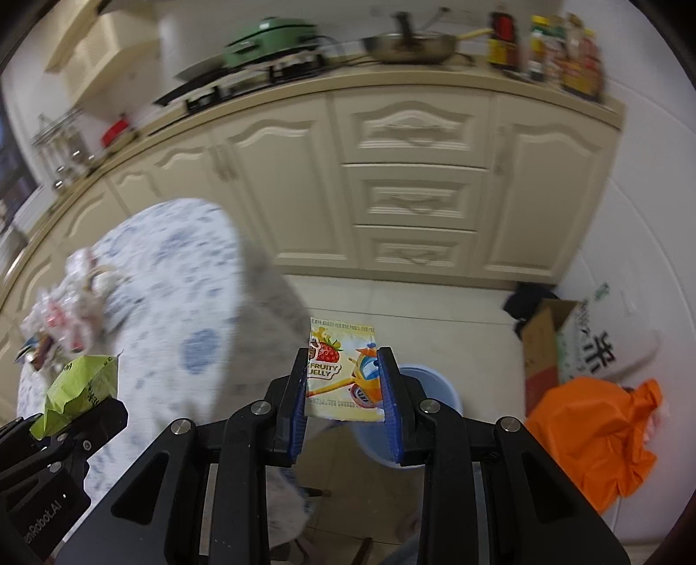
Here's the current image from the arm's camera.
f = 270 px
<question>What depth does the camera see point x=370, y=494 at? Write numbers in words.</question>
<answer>Six hundred ten millimetres.</answer>
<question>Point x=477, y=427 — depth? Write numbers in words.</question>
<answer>Sixty-nine millimetres.</answer>
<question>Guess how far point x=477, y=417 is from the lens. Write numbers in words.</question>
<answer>Seven hundred seven millimetres.</answer>
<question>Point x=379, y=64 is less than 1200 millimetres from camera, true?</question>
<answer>Yes.</answer>
